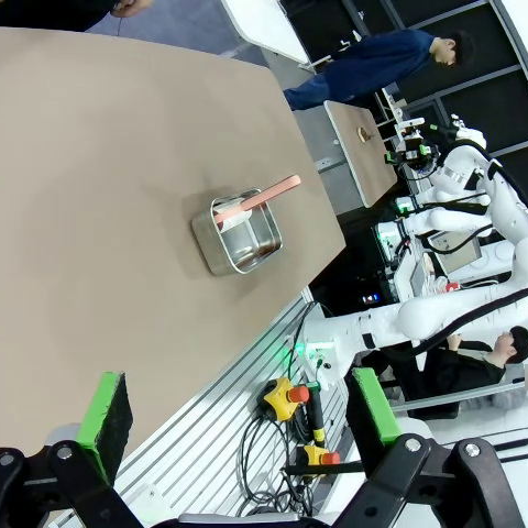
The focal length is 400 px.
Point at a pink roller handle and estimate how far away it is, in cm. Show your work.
Pixel: (292, 182)
Edges: (214, 220), (299, 178)
Apparent size = √((299 − 214)² + (220 − 178)²) = 95 px
Actual size ≈ 14.8 cm
Depth = focal length × actual size ÷ apparent size = 400 × 14.8 ÷ 95 = 62.3 cm
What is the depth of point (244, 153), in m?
0.846
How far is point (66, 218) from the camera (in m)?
0.457
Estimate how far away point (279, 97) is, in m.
1.108
